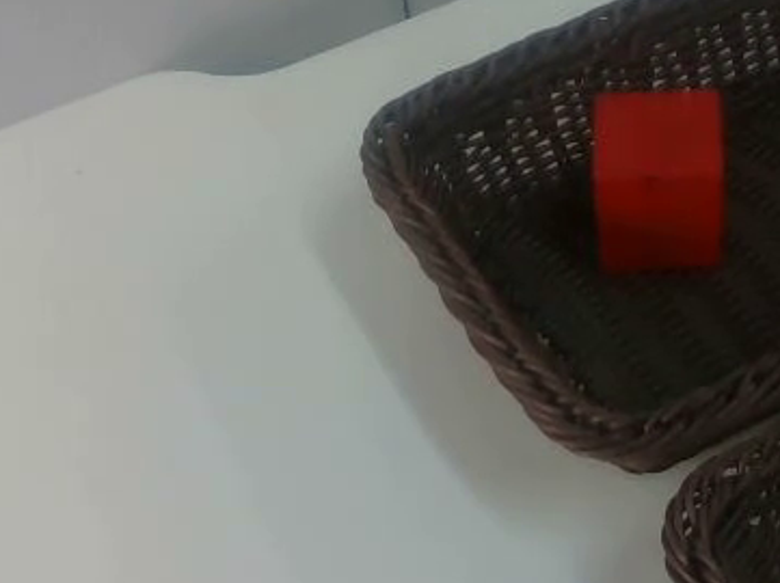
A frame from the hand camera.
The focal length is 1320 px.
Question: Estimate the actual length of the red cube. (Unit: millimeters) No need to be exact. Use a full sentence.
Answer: The estimate for the length of the red cube is 68 millimetres.

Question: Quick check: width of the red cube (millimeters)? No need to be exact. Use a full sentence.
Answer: The red cube is approximately 48 millimetres in width.

